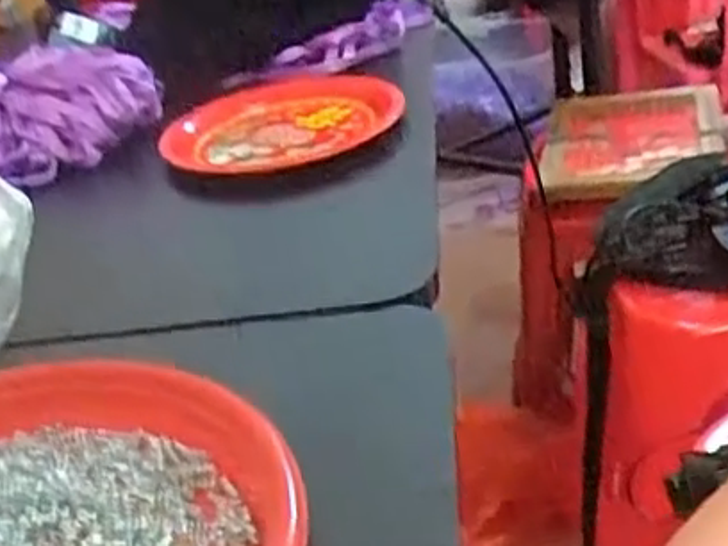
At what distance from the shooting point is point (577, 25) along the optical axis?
240.5 centimetres

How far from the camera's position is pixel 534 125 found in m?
2.206

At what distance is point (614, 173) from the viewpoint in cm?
132.5

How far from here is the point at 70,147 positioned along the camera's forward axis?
708 millimetres

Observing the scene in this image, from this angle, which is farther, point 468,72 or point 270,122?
point 468,72

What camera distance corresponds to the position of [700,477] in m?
0.748

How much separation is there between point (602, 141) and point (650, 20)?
4.148 ft

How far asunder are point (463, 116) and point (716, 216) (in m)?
1.421

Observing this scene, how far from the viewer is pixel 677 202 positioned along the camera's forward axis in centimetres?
104.4

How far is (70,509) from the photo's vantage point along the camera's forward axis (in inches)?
14.92

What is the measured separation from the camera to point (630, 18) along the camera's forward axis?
8.259 ft

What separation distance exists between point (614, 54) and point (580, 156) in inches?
46.14

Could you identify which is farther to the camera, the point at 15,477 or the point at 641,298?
the point at 641,298

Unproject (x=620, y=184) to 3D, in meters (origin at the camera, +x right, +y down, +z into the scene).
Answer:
(0.322, -0.111, 1.307)

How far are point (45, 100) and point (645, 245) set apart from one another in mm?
594

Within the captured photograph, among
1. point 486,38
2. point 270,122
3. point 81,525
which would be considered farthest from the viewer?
point 486,38

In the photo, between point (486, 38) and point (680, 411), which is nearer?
point (680, 411)

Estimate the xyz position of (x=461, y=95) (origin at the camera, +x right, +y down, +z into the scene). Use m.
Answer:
(0.216, -0.395, 2.308)

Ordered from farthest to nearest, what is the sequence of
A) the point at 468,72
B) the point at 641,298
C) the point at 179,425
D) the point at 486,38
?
the point at 486,38, the point at 468,72, the point at 641,298, the point at 179,425

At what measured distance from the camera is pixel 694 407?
1.005 m

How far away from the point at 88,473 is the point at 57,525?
2.7cm

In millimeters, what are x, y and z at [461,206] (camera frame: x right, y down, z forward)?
(223, -154, 2382)

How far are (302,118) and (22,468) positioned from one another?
389mm
